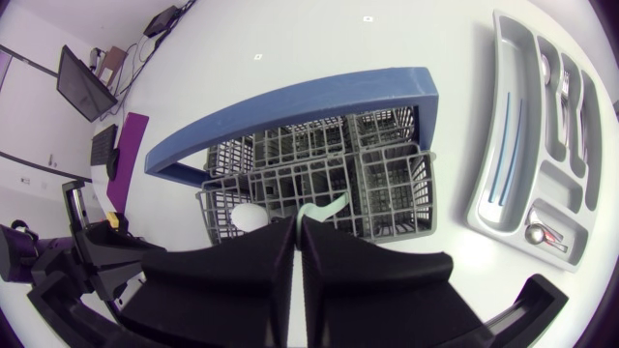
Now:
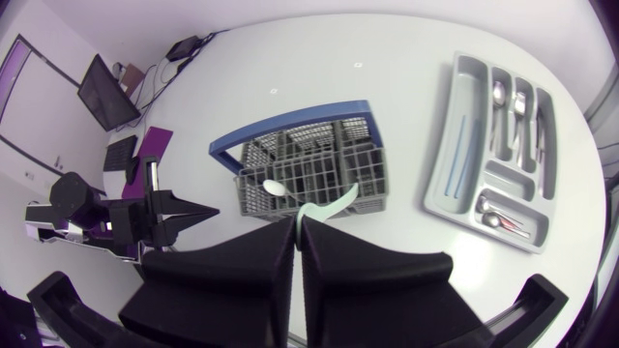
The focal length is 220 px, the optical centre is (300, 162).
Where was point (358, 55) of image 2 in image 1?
[367, 8]
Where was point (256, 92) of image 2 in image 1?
[238, 60]
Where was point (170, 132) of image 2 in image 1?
[146, 118]
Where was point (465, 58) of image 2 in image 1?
[506, 20]
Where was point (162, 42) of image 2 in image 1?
[139, 18]
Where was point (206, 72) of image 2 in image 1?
[183, 43]
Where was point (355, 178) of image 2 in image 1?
[384, 205]
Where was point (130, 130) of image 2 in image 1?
[112, 117]
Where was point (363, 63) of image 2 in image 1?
[374, 17]
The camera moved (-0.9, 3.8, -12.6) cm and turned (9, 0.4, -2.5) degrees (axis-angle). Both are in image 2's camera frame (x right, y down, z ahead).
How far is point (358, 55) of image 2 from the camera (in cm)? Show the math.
In image 1: (367, 8)
Lens distortion: too large to triangulate
Depth by eye ~ 51.7 cm
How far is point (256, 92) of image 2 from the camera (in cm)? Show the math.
In image 1: (238, 60)
Lens distortion: too large to triangulate
Depth by eye ~ 60.0 cm
